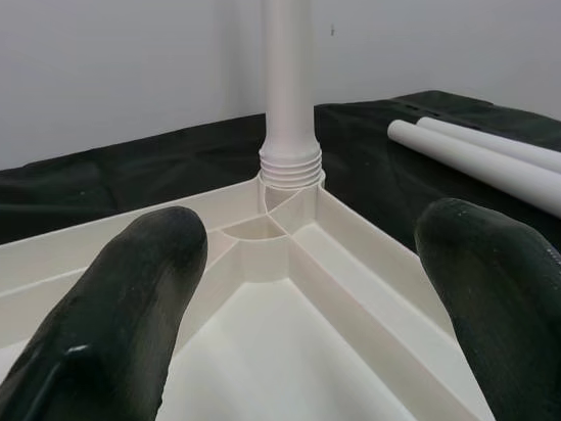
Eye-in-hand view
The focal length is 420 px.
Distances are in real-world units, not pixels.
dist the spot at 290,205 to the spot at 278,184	2.9 centimetres
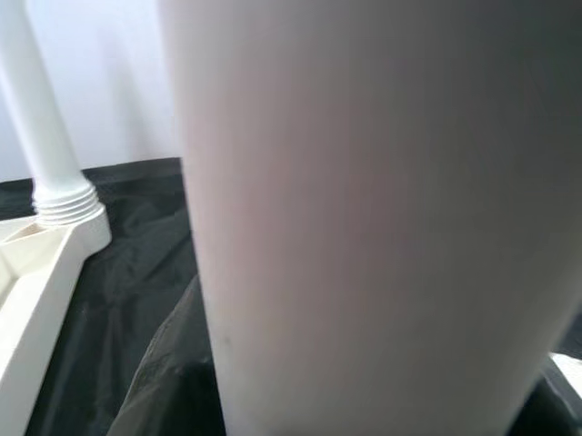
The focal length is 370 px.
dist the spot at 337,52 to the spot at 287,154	1.2 centimetres
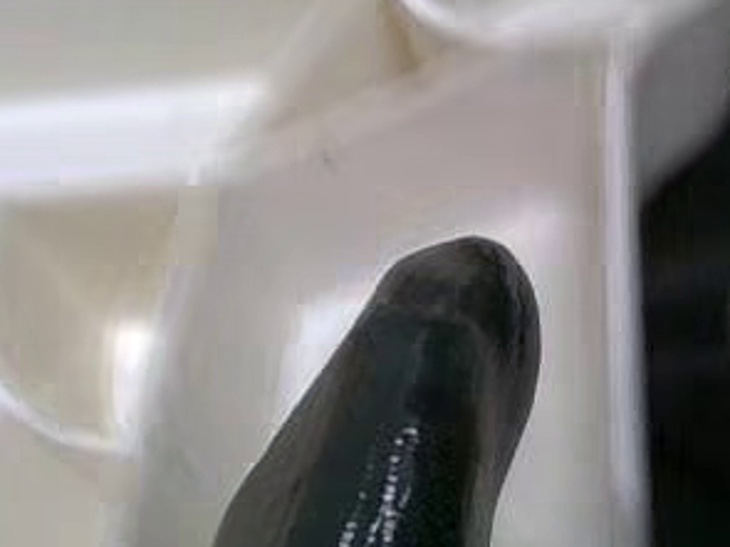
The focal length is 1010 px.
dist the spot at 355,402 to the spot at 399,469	0.7 centimetres
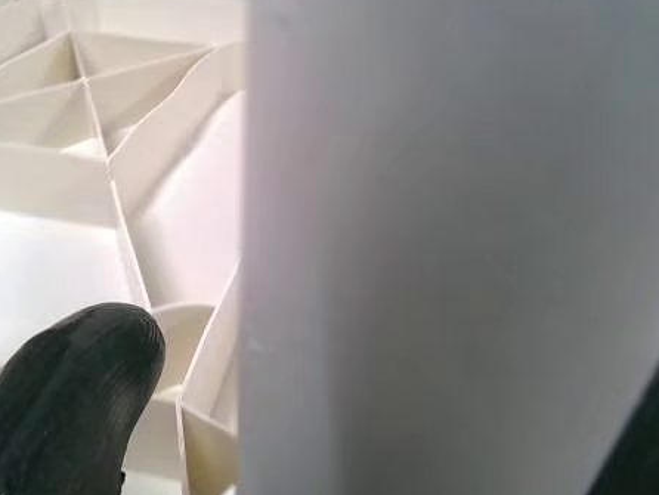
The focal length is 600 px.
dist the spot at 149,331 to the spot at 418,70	5.6 centimetres
